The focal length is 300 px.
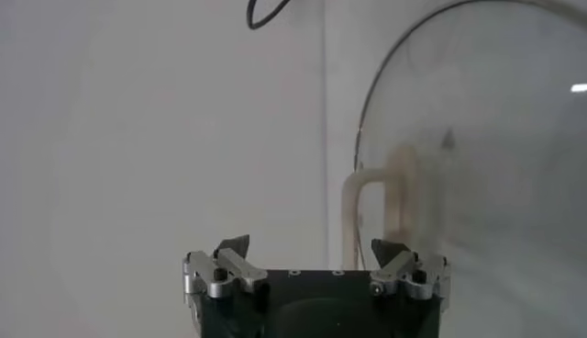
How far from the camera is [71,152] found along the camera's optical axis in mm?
377

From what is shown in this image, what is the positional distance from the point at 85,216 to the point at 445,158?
1.414ft

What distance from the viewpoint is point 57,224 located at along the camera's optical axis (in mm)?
389

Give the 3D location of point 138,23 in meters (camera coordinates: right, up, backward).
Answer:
(-0.191, 0.179, -0.364)

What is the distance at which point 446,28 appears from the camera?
164 mm

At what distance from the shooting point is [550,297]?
0.399 feet

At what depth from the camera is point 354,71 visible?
11.34 inches

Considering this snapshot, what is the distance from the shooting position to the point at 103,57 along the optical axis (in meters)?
0.364

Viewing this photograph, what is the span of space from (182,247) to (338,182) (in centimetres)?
24.2

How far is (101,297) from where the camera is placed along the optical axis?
1.377 ft

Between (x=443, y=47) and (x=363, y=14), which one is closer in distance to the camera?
(x=443, y=47)

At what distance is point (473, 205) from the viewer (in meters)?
0.157

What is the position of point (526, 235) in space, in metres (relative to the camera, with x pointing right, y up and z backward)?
(0.100, -0.028, -0.129)

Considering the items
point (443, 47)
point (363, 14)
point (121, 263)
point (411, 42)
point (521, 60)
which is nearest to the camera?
point (521, 60)

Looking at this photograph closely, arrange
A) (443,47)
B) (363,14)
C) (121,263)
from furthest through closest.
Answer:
(121,263) → (363,14) → (443,47)

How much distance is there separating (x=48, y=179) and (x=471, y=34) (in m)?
0.467

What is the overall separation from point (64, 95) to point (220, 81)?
0.614 feet

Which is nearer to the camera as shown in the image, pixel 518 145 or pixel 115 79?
pixel 518 145

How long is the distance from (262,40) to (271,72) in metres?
0.041

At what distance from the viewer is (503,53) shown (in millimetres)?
131

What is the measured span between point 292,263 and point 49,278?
1.084ft

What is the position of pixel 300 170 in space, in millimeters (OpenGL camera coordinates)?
(7, 0, -444)

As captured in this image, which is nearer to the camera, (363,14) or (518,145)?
(518,145)
